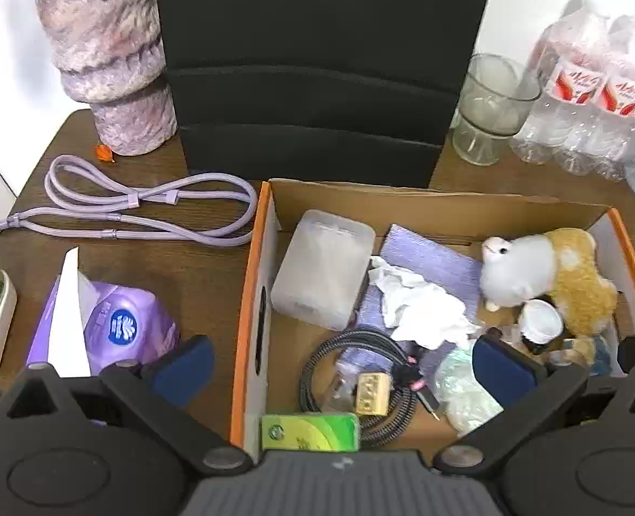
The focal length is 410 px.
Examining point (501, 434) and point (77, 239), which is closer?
point (501, 434)

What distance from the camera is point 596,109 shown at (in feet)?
1.13

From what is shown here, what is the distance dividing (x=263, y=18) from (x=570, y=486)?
0.32 metres

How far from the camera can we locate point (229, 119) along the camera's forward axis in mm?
354

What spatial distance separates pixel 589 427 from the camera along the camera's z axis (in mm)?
59

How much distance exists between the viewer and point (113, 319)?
0.25 meters

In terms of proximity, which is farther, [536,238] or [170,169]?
[170,169]

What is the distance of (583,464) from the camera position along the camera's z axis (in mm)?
49

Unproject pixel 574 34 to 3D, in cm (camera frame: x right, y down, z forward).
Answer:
(25.1, -21.9, 29.5)

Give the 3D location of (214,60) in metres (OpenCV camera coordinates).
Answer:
(-0.088, -0.161, 0.301)

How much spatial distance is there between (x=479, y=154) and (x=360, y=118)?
162 mm

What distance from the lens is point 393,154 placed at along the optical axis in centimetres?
37.1

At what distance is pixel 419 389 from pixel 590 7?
14.96 inches

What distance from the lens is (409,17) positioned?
9.99 inches

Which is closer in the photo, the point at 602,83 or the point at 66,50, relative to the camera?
the point at 66,50

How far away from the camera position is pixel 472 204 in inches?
12.77

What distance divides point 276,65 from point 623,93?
0.36m

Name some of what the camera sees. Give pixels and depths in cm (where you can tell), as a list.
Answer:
- orange-rimmed cardboard box (246,310): 26.0 cm
- limp lilac silicone cord (140,209)
